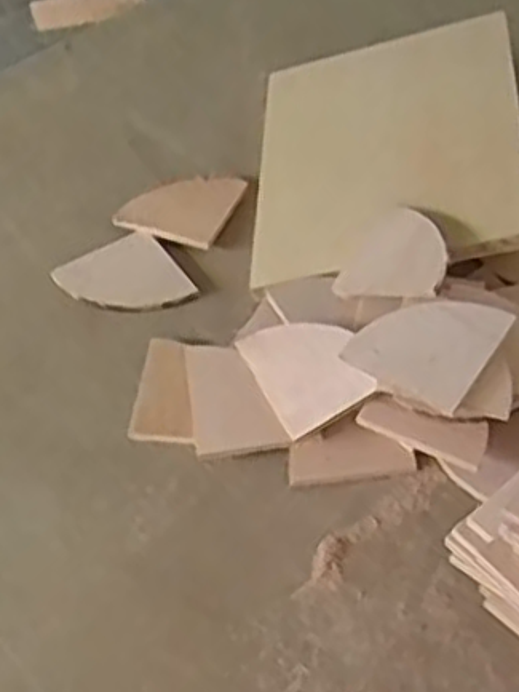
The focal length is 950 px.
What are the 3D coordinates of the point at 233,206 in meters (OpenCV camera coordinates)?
(-0.024, -0.133, 0.932)

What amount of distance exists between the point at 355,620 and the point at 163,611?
0.137m

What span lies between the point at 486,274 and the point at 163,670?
42.3 centimetres

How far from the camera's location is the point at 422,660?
0.639 meters

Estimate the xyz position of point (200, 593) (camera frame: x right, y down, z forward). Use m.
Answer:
(-0.043, 0.180, 0.682)

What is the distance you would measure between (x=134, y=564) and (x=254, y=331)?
226 millimetres

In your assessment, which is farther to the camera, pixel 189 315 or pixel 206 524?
pixel 189 315

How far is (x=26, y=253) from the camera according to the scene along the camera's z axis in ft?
2.985

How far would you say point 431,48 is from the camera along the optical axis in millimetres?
931

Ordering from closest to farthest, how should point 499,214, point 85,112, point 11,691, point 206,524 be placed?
point 11,691 < point 206,524 < point 499,214 < point 85,112

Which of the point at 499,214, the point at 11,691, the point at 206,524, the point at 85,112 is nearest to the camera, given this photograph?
the point at 11,691

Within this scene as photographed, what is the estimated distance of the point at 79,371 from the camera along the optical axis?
81.7 centimetres

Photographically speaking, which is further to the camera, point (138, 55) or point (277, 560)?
point (138, 55)

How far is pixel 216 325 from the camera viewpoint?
840 mm

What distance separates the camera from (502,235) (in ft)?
2.603

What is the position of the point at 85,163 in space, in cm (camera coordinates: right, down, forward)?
(-17.9, -18.7, 100.3)

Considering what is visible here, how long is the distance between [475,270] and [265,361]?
0.204 metres

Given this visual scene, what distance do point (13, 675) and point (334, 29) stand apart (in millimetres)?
787

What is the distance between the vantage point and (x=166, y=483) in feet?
2.424

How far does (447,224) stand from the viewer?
2.672 ft

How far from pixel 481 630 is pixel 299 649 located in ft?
0.416

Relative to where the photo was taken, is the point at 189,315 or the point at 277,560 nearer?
the point at 277,560

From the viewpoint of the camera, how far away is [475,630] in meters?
0.647
